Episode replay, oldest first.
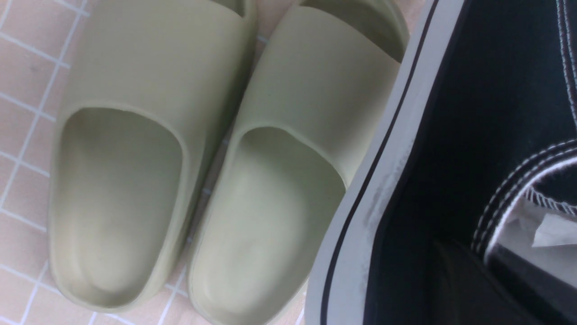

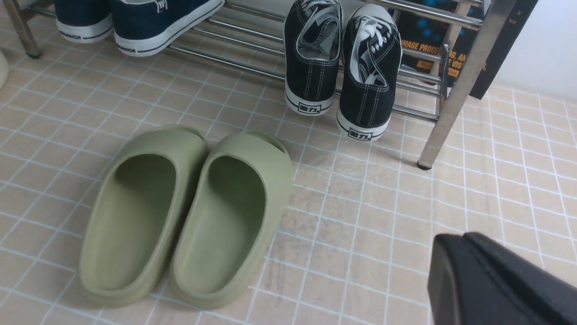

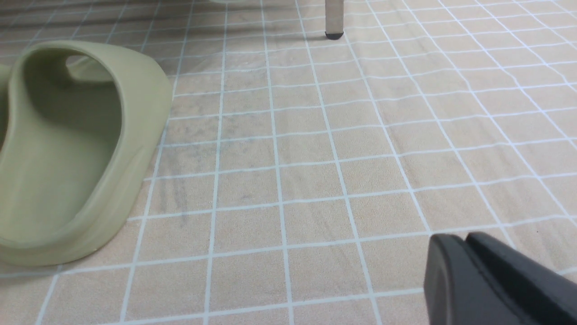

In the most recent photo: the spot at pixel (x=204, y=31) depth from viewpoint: 50.7 cm
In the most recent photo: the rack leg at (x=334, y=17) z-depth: 46.6 cm
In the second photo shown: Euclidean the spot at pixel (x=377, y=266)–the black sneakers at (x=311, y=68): 25.1 cm
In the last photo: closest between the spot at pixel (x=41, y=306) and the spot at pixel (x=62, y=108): the spot at pixel (x=41, y=306)
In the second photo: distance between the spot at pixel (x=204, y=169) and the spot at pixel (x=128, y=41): 23.4 cm
